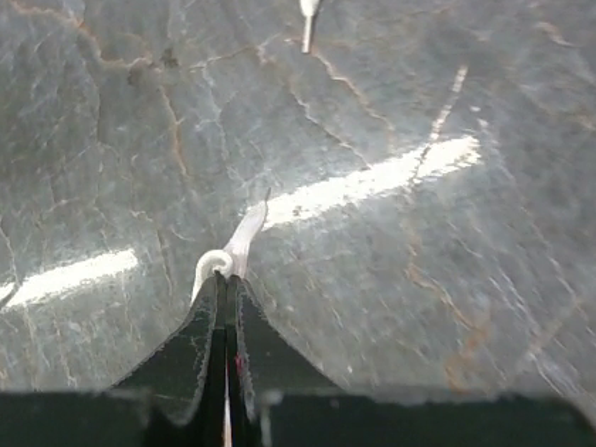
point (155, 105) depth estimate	312 mm
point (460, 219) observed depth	243 mm
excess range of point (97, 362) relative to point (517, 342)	86 mm
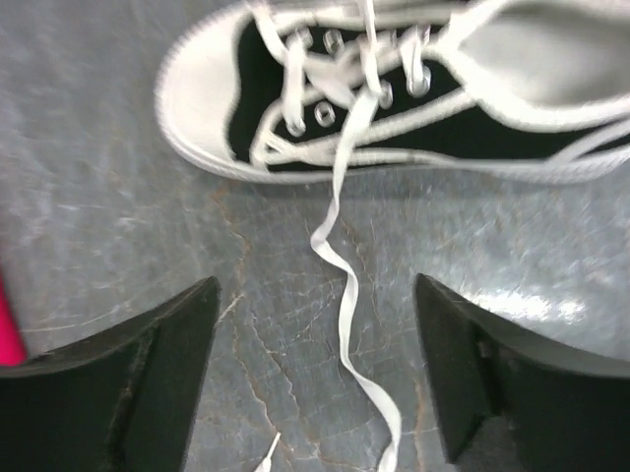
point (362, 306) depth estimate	229 mm
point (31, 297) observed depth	259 mm
